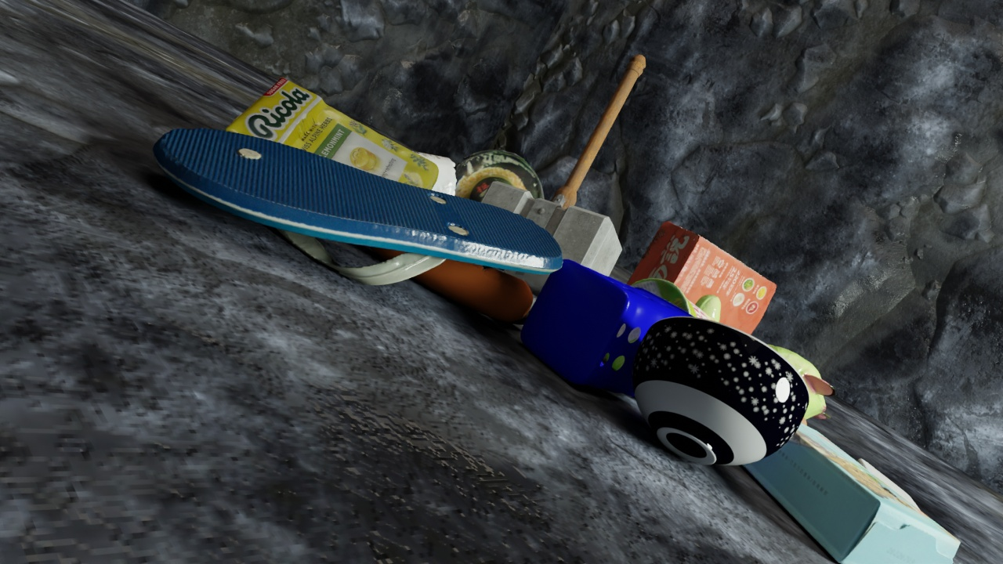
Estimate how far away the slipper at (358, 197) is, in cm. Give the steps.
Opposite edges: (154, 148), (559, 269)
Real span across the view ≈ 30.0 cm
Span in pixels = √((559 - 154)² + (269 - 148)²) = 423 px
Focal length ≈ 720 px
Depth = focal length · real span / span in pixels = 720 · 30.0 / 423 = 51.1 cm
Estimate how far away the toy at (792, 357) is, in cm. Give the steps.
Opposite edges: (712, 295), (826, 418)
Real span across the view ≈ 21.0 cm
Span in pixels = √((826 - 712)² + (418 - 295)²) = 168 px
Depth = focal length · real span / span in pixels = 720 · 21.0 / 168 = 90.0 cm
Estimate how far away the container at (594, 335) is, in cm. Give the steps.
Opposite edges: (522, 327), (633, 390)
Real span across the view ≈ 10.4 cm
Span in pixels = √((633 - 522)² + (390 - 327)²) = 128 px
Depth = focal length · real span / span in pixels = 720 · 10.4 / 128 = 58.5 cm
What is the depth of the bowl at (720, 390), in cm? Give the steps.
Opposite edges: (633, 392), (808, 392)
Real span across the view ≈ 12.1 cm
Span in pixels = 808 - 633 = 175 px
Depth = focal length · real span / span in pixels = 720 · 12.1 / 175 = 49.8 cm
